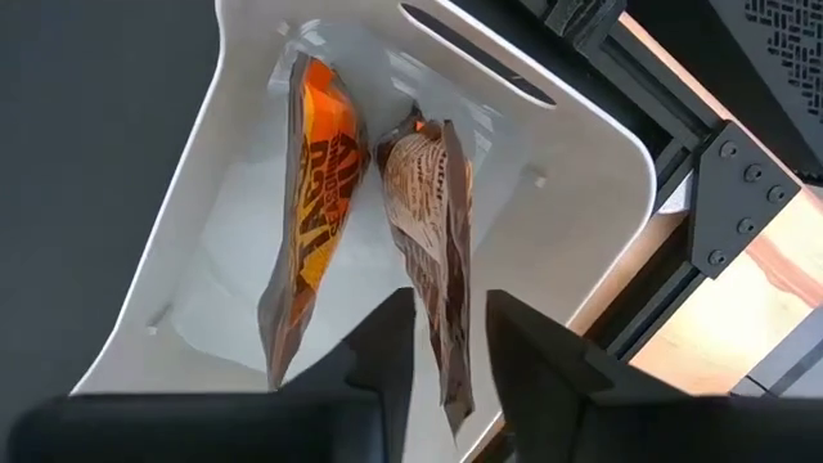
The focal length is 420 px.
[INFO] jaw alignment to the white tray near (563,192) (cm): right: 5.1, up: 1.1
[INFO] the brown packet near (310,233) lateral side: left
[INFO] axial distance tip to the white tray near (563,192) (cm): 7.0
